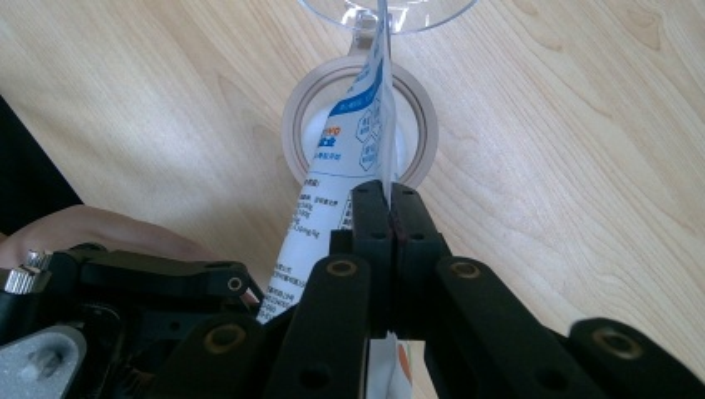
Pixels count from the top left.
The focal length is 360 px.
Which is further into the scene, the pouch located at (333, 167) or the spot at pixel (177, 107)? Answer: The spot at pixel (177, 107), by depth.
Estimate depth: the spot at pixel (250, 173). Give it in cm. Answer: Maybe 27.2 cm.
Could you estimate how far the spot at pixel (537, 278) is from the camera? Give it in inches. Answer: Roughly 10.9 in from the viewpoint.
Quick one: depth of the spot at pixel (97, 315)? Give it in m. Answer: It's roughly 0.104 m from the lens.
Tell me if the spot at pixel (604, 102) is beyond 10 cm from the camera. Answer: yes
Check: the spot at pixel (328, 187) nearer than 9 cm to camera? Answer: no
